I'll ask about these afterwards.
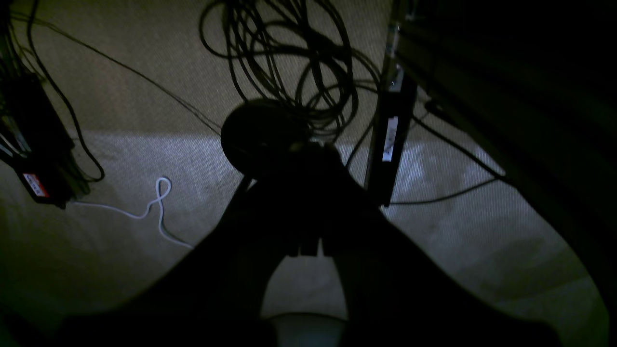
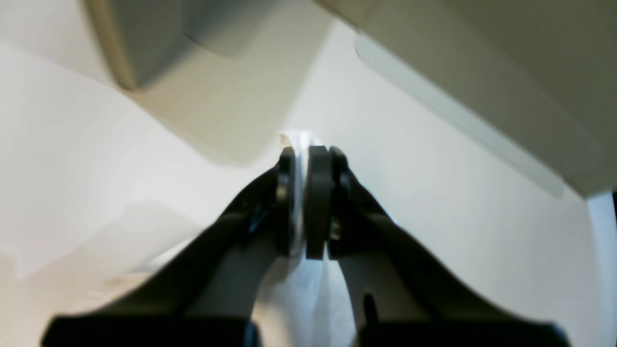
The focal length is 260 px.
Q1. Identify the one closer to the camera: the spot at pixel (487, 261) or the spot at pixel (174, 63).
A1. The spot at pixel (174, 63), it seems.

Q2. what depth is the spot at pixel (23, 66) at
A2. 25.2 cm from the camera.

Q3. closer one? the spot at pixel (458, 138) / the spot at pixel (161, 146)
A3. The spot at pixel (161, 146).

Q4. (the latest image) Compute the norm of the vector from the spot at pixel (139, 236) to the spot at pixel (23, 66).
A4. Just about 20.7 cm.

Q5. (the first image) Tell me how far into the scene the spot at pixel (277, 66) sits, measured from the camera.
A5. The depth is 64.3 cm.

